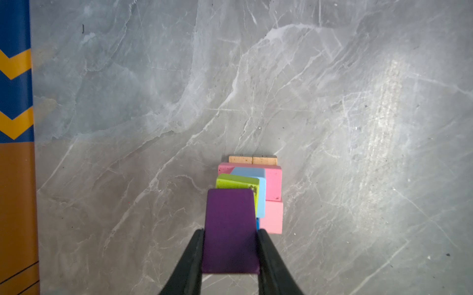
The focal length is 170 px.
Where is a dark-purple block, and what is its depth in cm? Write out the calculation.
Location: (230, 256)
Opposite edges: (204, 230), (256, 231)
Size in the image = √((256 - 204)² + (231 - 230)²) = 52 px
Actual size ≈ 2.8 cm
Depth = focal length × actual size / size in the image = 170 × 2.8 / 52 = 9.2 cm
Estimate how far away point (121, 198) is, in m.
0.224
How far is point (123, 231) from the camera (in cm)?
22.8
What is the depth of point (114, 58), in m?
0.208
